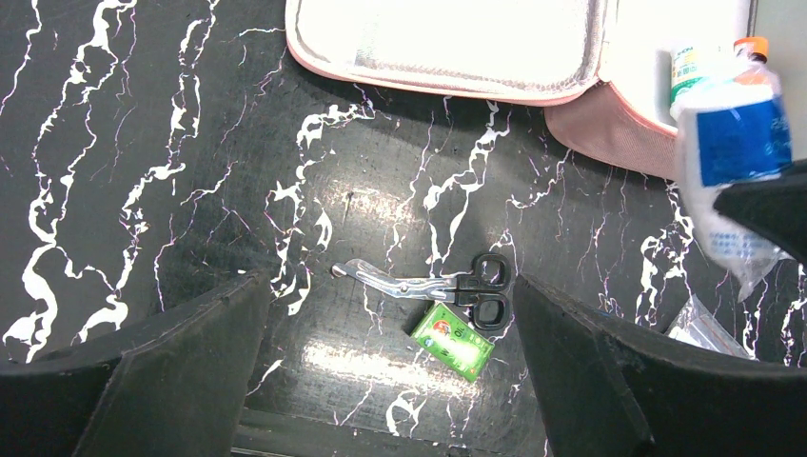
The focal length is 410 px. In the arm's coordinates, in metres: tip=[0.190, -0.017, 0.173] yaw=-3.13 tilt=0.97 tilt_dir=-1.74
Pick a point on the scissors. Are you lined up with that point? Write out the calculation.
Scissors: pixel (469, 290)
Spot straight below the gripper: (336, 270)
Error right in the image ≈ 0.107 m
Error up in the image ≈ -0.016 m
Image right, in the arm's axes = (cos(yaw), sin(yaw)) = (cos(-3.13), sin(-3.13)) = (-1.000, -0.012)
Image up, in the arm's axes = (-sin(yaw), cos(yaw)) = (0.012, -1.000)
Move = error right * image right + error up * image up = 0.107 * (-1.000, -0.012) + (-0.016) * (0.012, -1.000) = (-0.107, 0.015) m
Goal = tip + move = (0.190, -0.017) + (-0.107, 0.015) = (0.083, -0.002) m
Length of the move = sqrt((-0.107)^2 + 0.015^2) = 0.108 m
Lined up (within 0.02 m)? 0.108 >= 0.02, so no
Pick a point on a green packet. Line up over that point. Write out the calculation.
Green packet: pixel (443, 335)
Spot straight below the gripper: (336, 270)
Error right in the image ≈ 0.077 m
Error up in the image ≈ -0.047 m
Image right, in the arm's axes = (cos(yaw), sin(yaw)) = (cos(-3.13), sin(-3.13)) = (-1.000, -0.012)
Image up, in the arm's axes = (-sin(yaw), cos(yaw)) = (0.012, -1.000)
Move = error right * image right + error up * image up = 0.077 * (-1.000, -0.012) + (-0.047) * (0.012, -1.000) = (-0.078, 0.046) m
Goal = tip + move = (0.190, -0.017) + (-0.078, 0.046) = (0.112, 0.029) m
Length of the move = sqrt((-0.078)^2 + 0.046^2) = 0.091 m
Lined up before the move (within 0.02 m)? 0.091 >= 0.02, so no
